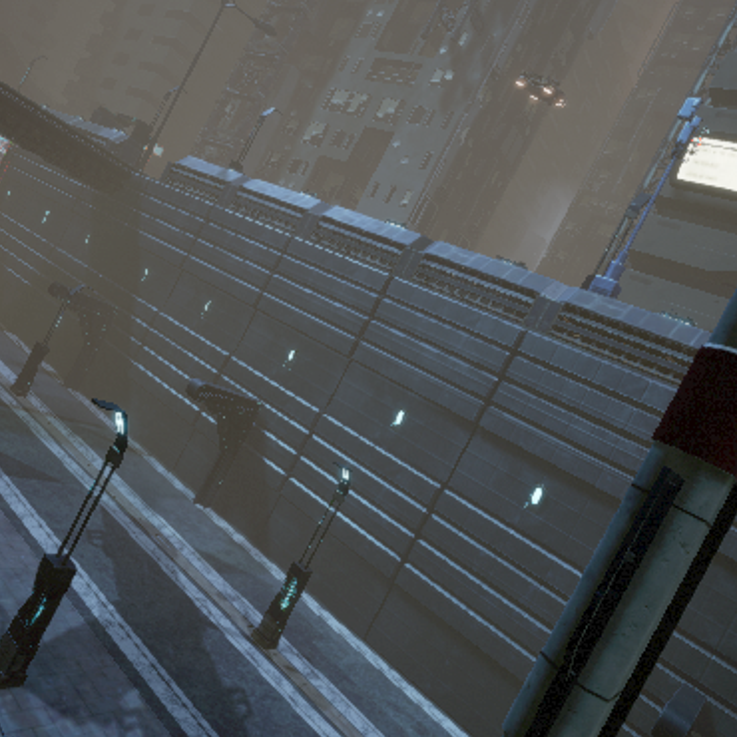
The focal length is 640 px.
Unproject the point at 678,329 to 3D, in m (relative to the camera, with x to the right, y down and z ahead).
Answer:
(9.49, -1.18, 19.75)

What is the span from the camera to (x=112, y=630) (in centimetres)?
1502

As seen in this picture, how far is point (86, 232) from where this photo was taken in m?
37.6

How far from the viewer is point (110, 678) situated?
527 inches

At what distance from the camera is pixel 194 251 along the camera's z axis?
3156cm

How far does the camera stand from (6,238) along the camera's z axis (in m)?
42.3

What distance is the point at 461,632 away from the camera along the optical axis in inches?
780

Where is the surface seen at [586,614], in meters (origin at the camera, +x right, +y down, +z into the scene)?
(1.97, 2.23, 5.78)

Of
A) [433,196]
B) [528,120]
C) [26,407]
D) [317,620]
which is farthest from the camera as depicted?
[528,120]

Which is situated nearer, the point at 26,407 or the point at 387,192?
the point at 26,407

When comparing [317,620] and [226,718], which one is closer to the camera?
[226,718]

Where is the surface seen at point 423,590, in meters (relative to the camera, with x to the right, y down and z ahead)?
(1.77, 7.29, 20.82)

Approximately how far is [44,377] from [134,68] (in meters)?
47.9

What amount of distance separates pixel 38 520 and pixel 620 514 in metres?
17.0

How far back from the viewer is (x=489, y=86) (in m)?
44.6

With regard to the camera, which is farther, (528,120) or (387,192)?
(528,120)

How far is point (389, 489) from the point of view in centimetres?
2244

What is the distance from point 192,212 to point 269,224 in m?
5.27

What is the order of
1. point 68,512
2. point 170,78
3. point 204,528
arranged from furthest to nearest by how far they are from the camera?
1. point 170,78
2. point 204,528
3. point 68,512

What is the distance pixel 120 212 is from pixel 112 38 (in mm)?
47924

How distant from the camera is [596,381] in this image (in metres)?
19.8

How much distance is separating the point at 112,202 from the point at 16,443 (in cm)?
1856

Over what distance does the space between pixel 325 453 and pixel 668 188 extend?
72.2 ft
